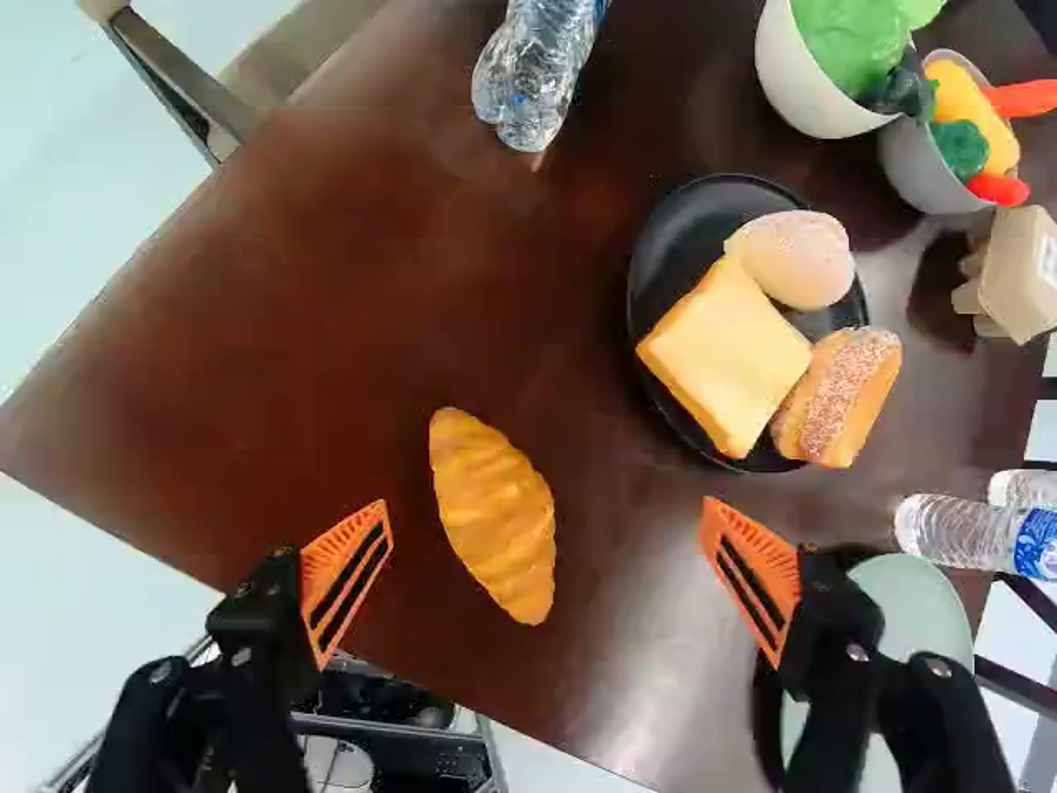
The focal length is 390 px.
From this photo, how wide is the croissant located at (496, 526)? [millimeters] ~66 millimeters
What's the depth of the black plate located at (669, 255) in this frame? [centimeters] ~31.5 centimeters
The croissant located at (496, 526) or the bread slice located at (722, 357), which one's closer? the croissant
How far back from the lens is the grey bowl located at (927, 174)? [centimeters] ~36.5 centimeters
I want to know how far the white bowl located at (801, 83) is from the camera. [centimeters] ~32.6 centimeters
